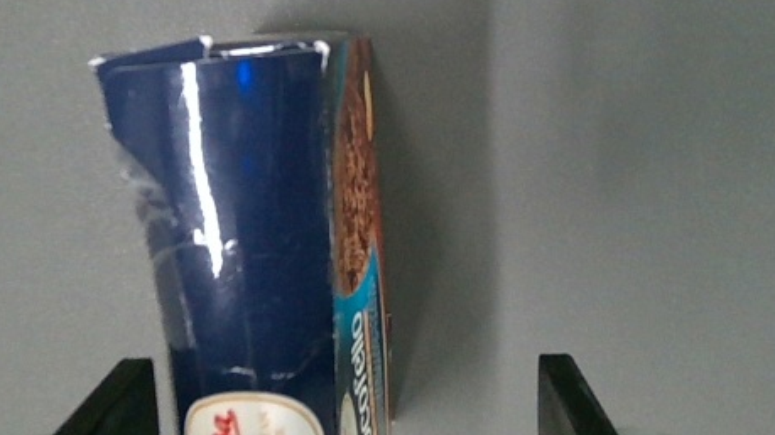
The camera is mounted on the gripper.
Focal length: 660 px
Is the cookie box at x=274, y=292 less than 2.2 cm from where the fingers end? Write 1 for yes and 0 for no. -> 0
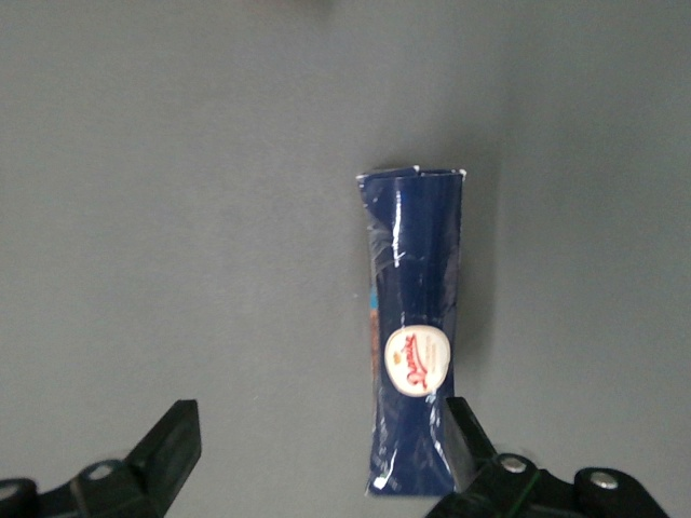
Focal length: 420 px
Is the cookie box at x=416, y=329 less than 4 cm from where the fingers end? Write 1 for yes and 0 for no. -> 0
